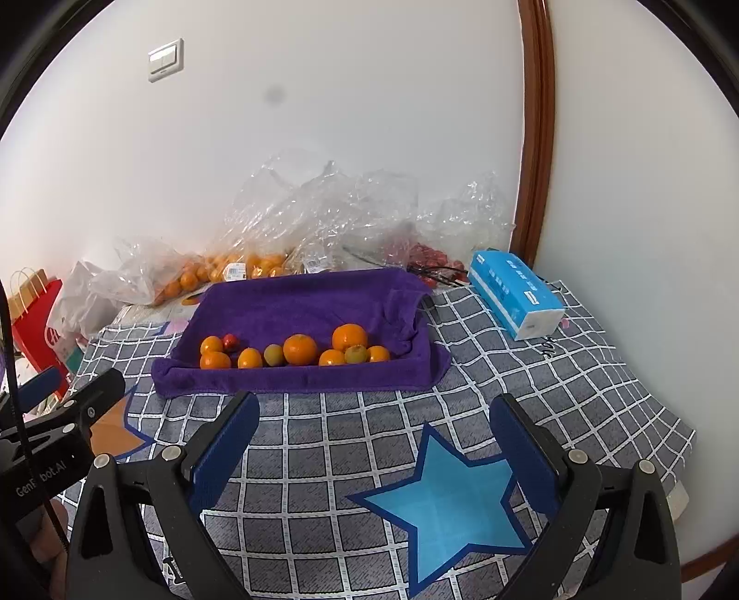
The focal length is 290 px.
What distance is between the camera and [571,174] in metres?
0.439

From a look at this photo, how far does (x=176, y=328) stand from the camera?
39.9cm

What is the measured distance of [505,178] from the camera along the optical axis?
1.837 feet

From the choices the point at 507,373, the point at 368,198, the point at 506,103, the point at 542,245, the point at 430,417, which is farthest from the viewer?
the point at 542,245

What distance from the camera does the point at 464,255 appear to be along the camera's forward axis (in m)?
0.530

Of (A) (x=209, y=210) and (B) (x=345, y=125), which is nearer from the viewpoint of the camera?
(B) (x=345, y=125)

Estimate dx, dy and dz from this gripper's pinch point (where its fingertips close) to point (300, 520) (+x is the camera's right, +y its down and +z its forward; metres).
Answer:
(-0.064, 0.139, 0.060)

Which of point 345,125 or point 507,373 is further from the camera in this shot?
point 345,125

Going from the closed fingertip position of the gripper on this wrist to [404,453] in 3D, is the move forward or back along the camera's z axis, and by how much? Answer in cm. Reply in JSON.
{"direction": "forward", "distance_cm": 12.1}

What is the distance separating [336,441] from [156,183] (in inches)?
24.69

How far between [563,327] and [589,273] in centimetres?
17.0

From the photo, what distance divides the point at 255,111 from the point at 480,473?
0.657 metres

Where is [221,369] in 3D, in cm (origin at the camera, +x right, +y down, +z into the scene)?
(-17.8, 6.4, 29.1)

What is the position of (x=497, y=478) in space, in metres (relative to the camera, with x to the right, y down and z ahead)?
(0.115, 0.154, 0.216)

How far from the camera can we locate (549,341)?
1.191 feet

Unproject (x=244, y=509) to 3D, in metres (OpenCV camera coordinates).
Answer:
(-0.117, 0.175, 0.190)

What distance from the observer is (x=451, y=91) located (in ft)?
1.421

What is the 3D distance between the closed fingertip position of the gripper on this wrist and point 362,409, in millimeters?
181

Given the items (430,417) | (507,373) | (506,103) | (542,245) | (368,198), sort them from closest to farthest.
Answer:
1. (430,417)
2. (507,373)
3. (368,198)
4. (506,103)
5. (542,245)

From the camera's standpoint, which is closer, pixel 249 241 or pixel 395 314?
pixel 395 314

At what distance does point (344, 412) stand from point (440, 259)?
0.331 m

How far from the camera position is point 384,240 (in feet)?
1.482

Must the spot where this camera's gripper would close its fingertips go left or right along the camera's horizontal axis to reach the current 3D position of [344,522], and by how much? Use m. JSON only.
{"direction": "left", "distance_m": 0.027}

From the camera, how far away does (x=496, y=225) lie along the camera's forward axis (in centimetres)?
50.3

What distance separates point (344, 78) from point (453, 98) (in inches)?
8.77

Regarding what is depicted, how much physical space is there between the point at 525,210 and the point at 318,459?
66.0cm

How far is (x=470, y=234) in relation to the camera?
52.6cm
